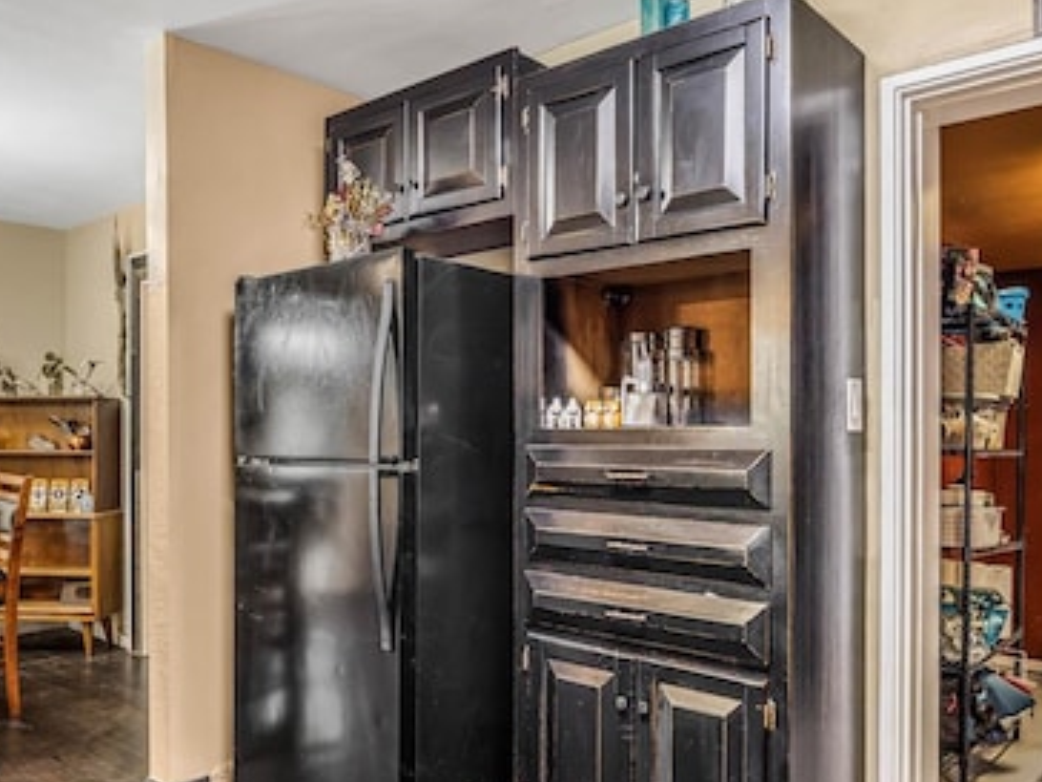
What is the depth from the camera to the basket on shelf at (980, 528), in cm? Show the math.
Opposite edges: (940, 536), (1006, 534)
Physical span across the view ≈ 25.0 cm
Apparent span = √((1006 - 940)² + (536 - 534)²) = 66 px
Focal length ≈ 920 px
Distance = focal length × physical span / apparent span = 920 × 25.0 / 66 = 348.5 cm
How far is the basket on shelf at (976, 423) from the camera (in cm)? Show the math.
Opposite edges: (940, 425), (1007, 425)
Physical span across the view ≈ 26.2 cm
Apparent span = 1007 - 940 = 67 px
Distance = focal length × physical span / apparent span = 920 × 26.2 / 67 = 359.8 cm
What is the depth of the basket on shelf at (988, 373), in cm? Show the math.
Opposite edges: (941, 369), (1023, 369)
Physical span across the view ≈ 31.8 cm
Apparent span = 1023 - 941 = 82 px
Distance = focal length × physical span / apparent span = 920 × 31.8 / 82 = 356.8 cm
